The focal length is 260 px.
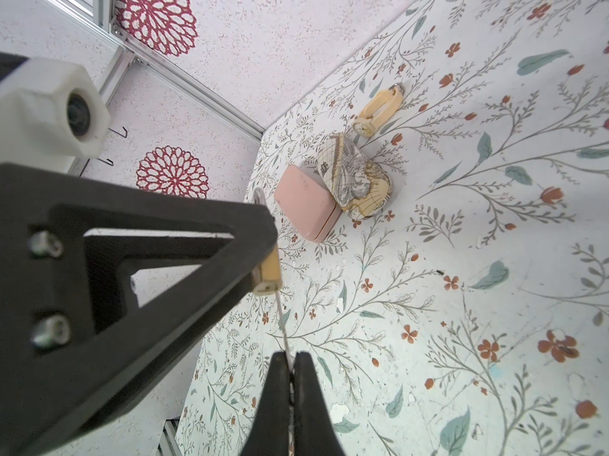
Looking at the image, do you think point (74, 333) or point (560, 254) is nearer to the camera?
point (74, 333)

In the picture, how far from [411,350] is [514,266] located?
99mm

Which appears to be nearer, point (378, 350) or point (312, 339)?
point (378, 350)

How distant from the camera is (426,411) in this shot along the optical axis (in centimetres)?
20.0

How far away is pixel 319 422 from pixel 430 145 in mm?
282

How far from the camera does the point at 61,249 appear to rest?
2.57 inches

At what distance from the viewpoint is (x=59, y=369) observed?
0.054 metres

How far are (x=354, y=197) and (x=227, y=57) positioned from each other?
51.1 centimetres

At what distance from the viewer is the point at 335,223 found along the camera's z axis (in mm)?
353

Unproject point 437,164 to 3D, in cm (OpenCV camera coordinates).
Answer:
(13.4, -6.1, 26.4)

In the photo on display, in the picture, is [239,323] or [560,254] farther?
[239,323]

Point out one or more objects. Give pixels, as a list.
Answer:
- thin silver key (281,323)

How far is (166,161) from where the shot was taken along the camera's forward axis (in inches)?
24.63

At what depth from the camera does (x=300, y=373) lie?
0.263 ft

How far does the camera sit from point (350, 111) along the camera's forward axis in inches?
16.55

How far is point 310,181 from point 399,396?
10.33 inches

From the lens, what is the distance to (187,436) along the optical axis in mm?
467

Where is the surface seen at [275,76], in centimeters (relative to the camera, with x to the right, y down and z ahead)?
(-7.3, -34.5, 60.9)
